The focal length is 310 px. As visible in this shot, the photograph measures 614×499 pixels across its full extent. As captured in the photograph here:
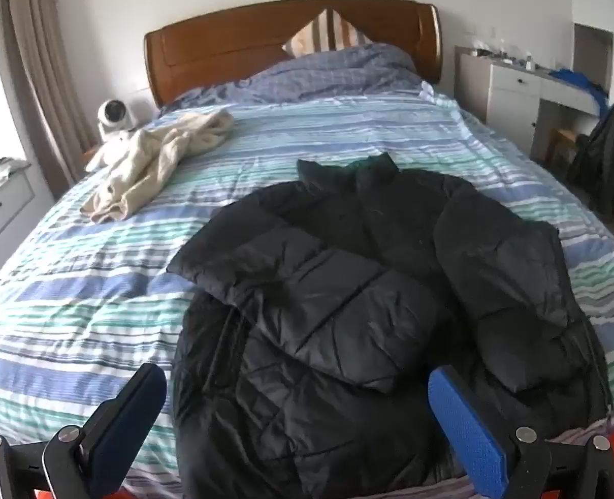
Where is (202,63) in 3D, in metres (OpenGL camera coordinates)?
(-0.597, 1.112, -1.545)

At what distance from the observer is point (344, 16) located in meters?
1.433

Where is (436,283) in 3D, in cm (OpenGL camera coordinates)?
(15.3, -3.8, -34.8)

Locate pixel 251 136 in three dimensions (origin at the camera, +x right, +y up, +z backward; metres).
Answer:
(-0.177, 0.369, -0.960)

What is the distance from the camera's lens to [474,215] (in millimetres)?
438

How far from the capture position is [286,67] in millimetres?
1477

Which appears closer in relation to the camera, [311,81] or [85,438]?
[85,438]

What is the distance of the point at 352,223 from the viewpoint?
481 millimetres

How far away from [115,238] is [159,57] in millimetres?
1576

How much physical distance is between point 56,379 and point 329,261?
0.395 meters

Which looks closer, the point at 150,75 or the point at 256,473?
the point at 256,473

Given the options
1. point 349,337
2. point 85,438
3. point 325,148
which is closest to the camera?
point 85,438

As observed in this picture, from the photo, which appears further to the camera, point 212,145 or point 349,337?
point 212,145

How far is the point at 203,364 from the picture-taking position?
27.7cm

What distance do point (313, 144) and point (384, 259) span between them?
1.824ft

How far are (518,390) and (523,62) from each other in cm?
224.9

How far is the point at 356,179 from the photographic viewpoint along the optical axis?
0.596m

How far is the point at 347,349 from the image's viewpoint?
0.826 feet

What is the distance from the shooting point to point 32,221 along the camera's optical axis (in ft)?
4.775

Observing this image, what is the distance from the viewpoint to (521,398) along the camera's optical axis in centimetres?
21.6

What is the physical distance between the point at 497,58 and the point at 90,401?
2.416 metres

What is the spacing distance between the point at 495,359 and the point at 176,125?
106.2 centimetres

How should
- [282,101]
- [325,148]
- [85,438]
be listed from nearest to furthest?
[85,438] → [325,148] → [282,101]
